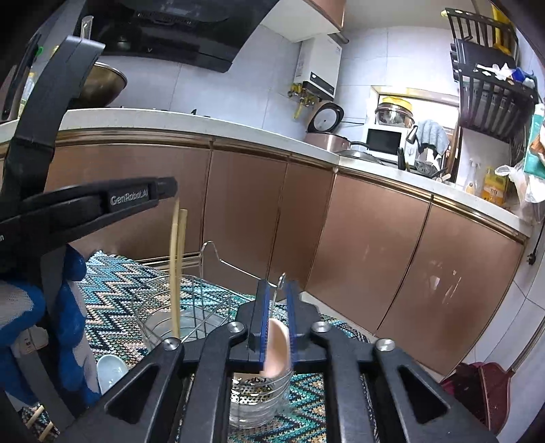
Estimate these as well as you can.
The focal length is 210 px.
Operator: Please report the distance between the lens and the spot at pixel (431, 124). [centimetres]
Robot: Its depth is about 77.9 centimetres.
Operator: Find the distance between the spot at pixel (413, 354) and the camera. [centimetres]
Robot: Approximately 66.6 centimetres.
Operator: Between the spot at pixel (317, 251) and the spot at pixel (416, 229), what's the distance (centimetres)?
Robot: Somewhere around 49.6 centimetres.
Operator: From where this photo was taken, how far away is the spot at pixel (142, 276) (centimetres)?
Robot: It's about 35.4 centimetres away.
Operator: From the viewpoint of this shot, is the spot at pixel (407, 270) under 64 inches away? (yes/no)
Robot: yes
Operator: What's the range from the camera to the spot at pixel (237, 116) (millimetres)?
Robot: The depth is 1057 millimetres.
